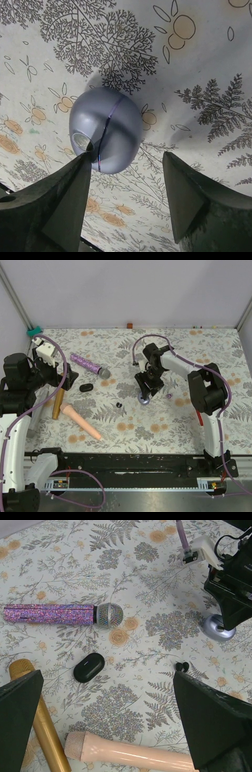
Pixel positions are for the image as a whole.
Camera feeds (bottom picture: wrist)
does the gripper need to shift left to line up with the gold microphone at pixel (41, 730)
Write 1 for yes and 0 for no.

1

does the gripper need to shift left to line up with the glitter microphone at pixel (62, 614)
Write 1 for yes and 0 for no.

1

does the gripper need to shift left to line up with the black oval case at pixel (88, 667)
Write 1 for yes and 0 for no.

1

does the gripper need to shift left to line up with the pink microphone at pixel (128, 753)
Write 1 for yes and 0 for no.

0

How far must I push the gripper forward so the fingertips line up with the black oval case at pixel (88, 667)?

roughly 16.2cm

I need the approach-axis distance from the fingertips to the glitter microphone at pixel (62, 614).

roughly 25.3cm

